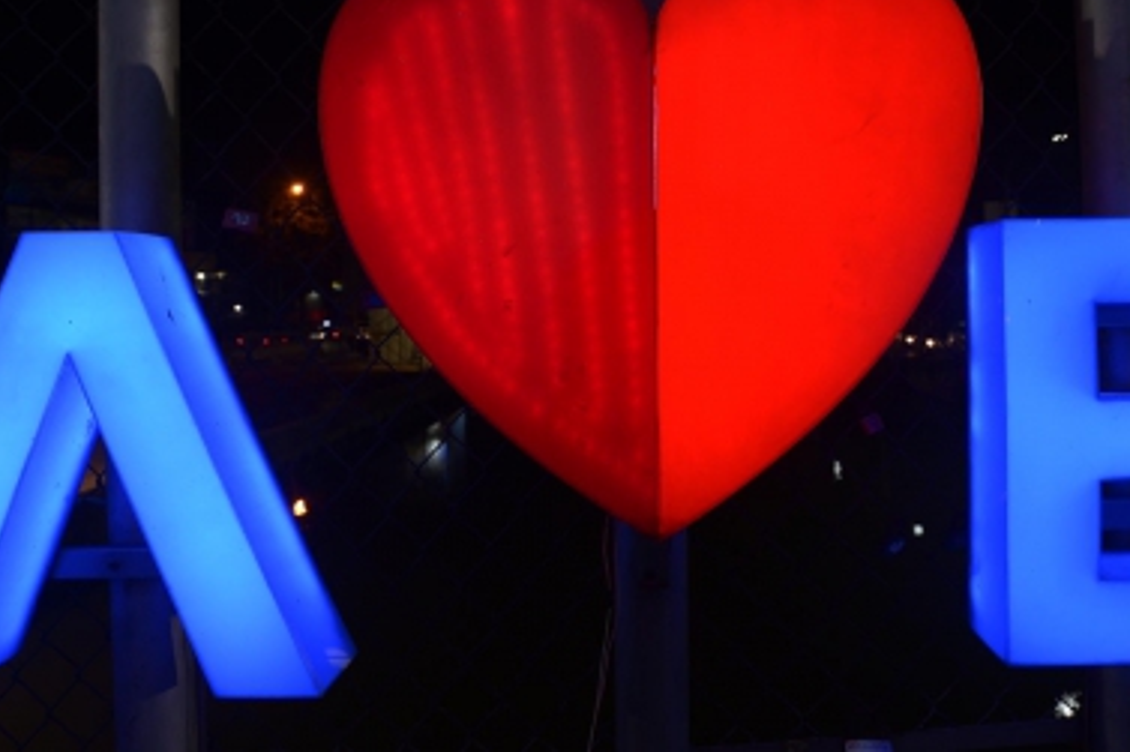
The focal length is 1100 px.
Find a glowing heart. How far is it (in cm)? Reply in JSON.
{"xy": [651, 187], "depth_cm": 143.8}
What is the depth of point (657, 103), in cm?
143.5
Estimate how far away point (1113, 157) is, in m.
1.650
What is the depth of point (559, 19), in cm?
144.8
